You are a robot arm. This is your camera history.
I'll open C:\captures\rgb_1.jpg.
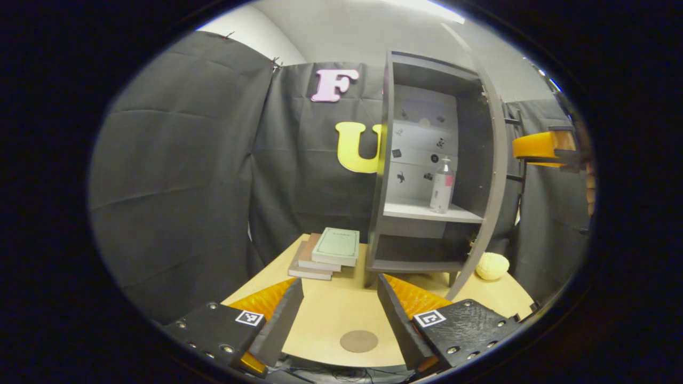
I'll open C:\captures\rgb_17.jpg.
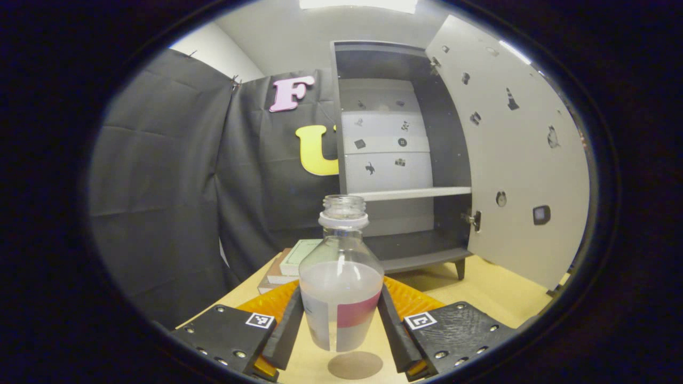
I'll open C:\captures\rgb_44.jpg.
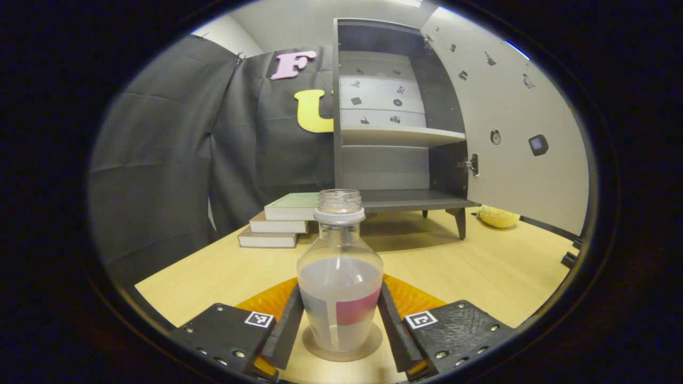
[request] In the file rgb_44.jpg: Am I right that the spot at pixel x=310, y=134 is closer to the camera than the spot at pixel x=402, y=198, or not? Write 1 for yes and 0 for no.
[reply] 0
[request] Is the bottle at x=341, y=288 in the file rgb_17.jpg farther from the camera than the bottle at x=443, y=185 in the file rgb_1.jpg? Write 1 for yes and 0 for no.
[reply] 0
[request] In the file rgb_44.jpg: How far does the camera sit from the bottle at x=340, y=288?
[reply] 9 cm
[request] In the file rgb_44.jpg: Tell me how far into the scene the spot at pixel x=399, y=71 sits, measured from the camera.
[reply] 60 cm
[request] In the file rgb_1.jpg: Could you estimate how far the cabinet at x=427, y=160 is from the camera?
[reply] 71 cm
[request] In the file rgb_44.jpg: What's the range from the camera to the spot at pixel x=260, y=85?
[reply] 79 cm
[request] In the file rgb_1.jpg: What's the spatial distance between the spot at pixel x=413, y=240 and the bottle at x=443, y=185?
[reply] 36 cm
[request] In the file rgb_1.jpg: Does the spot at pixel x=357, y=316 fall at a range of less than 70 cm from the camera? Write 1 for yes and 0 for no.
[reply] 1
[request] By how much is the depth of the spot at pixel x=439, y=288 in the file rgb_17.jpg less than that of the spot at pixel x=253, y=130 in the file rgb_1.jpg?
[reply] 53 cm
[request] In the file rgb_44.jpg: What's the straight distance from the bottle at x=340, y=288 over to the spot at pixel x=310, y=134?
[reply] 86 cm
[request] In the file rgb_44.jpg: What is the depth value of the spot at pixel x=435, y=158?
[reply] 58 cm
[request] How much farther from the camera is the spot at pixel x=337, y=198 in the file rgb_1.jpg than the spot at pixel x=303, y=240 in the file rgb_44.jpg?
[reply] 48 cm
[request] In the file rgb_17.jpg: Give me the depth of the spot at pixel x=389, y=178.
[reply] 69 cm
